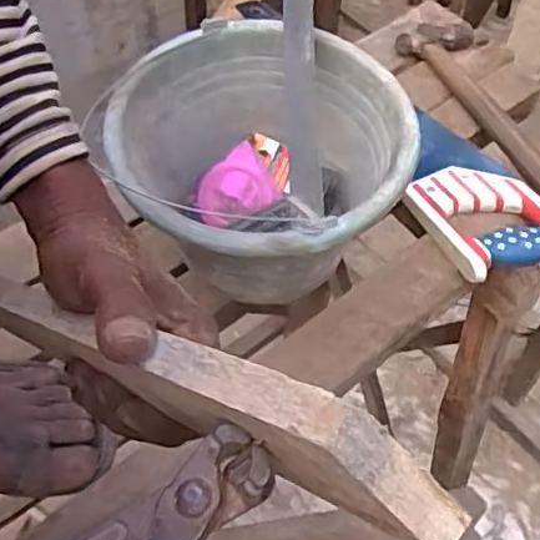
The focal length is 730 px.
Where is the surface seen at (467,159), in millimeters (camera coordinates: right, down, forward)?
(201, -114, 736)

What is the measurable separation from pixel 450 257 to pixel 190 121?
0.27 meters

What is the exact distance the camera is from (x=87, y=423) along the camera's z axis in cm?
58.7

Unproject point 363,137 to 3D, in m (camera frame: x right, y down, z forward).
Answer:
(0.083, -0.117, 0.645)

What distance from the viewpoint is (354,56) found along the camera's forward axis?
63.0 centimetres

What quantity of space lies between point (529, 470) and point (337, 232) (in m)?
1.77

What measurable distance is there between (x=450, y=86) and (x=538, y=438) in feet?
5.08

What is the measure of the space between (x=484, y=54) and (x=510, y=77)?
0.05 meters

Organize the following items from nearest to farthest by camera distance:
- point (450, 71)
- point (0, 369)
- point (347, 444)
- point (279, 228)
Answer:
point (347, 444)
point (279, 228)
point (0, 369)
point (450, 71)

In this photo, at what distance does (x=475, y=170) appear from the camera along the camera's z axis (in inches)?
28.69

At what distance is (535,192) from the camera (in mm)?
707

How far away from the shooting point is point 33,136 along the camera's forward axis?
1.164ft

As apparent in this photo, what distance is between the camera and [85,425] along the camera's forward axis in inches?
23.04

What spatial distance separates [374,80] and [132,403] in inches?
15.18

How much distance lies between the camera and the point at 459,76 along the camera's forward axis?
0.82 metres

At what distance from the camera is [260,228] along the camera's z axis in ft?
1.74

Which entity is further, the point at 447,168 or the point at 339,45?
the point at 447,168

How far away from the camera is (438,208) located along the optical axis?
706 millimetres

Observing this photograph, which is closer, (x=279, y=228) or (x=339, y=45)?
(x=279, y=228)

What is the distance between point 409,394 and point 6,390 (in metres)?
1.75

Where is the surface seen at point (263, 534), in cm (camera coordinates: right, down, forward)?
(-0.5, 23.8, 67.1)

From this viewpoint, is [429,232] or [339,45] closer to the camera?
[339,45]

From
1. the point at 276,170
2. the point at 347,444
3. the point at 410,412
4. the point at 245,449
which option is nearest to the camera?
the point at 347,444
